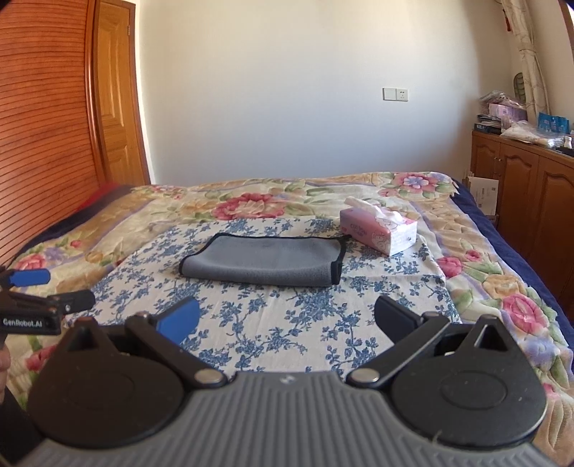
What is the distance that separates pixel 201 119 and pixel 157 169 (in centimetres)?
60.9

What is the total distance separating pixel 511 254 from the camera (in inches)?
19.20

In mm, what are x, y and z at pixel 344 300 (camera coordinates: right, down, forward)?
(86, 100, 392)

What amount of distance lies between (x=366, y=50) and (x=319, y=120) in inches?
23.89

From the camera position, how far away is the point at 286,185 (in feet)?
3.45

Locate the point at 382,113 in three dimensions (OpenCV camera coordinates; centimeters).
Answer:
(62.5, -80.6, 155.9)

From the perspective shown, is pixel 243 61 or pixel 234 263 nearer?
pixel 234 263

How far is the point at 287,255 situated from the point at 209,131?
1.64 m

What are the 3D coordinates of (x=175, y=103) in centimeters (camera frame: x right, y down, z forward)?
(-87.3, -101.9, 174.9)

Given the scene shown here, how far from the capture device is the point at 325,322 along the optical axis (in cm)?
35.1

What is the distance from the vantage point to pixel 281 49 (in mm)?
1478

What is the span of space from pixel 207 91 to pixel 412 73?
1448 millimetres

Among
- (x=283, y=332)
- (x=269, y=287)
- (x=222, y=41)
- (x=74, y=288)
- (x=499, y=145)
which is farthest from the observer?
(x=222, y=41)

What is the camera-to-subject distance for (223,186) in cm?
113.0

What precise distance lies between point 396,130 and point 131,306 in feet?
5.79

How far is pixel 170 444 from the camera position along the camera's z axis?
0.03m

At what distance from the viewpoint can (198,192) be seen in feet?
3.63

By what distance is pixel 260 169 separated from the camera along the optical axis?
1.89 metres

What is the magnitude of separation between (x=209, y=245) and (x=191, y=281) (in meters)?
0.13

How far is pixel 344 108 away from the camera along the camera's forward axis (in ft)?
5.23

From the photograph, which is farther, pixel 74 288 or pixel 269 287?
pixel 74 288

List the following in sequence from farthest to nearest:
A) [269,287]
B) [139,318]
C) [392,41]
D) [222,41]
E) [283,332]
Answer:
[222,41] > [392,41] > [269,287] > [283,332] > [139,318]

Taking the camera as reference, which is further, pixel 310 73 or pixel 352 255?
pixel 310 73
